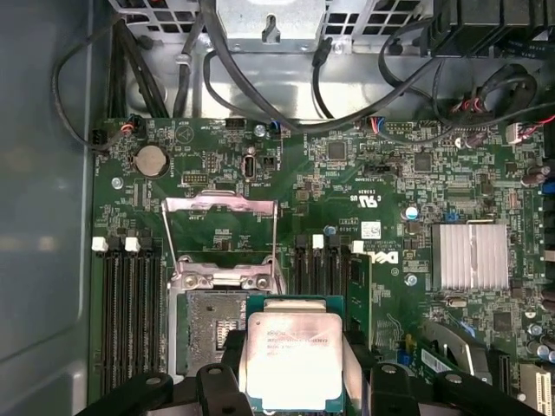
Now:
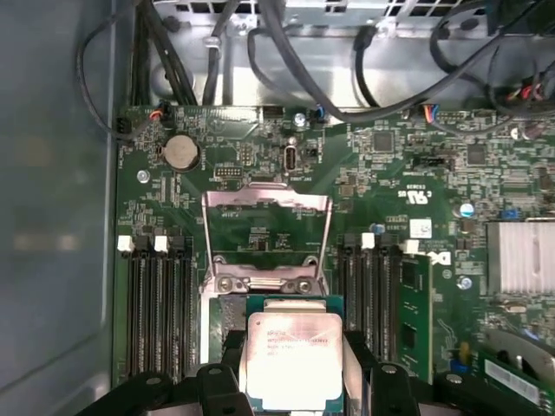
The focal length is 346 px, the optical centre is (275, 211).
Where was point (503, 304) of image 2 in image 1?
[445, 299]
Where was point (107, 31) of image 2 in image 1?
[83, 52]
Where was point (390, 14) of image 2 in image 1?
[345, 32]
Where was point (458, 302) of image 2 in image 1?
[405, 297]
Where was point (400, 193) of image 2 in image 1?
[352, 198]
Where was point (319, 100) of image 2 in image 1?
[272, 115]
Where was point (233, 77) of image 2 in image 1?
[202, 91]
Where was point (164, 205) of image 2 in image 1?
[136, 209]
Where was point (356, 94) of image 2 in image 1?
[315, 105]
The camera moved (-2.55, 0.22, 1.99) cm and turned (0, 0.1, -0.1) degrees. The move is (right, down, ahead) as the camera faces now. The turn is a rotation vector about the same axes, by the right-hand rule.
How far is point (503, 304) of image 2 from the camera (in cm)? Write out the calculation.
In image 1: (445, 299)
Lens distortion: small
With the camera's turn undone = (445, 299) rotated by (0, -0.1, 0.1) degrees = (444, 299)
Shift in x = 444 - 503 = -59 px
Pixels from centre = 444 - 275 = 169 px
Depth = (focal length * move right - pixels from centre * move ahead) / shift = (346 * (-2.55) - 169 * 1.99) / (-59) = (-882.3 - 336.31) / (-59) = -1218.61 / (-59) = 20.7 cm
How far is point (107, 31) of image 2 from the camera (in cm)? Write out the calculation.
In image 1: (83, 52)
Lens distortion: small
With the camera's turn undone = (83, 52) rotated by (0, -0.1, 0.1) degrees = (82, 52)
Shift in x = 82 - 107 = -25 px
Pixels from centre = 82 - 275 = -193 px
Depth = (focal length * move right - pixels from centre * move ahead) / shift = (346 * (-2.55) - (-193) * 1.99) / (-25) = (-882.3 - (-384.07)) / (-25) = -498.23 / (-25) = 19.9 cm
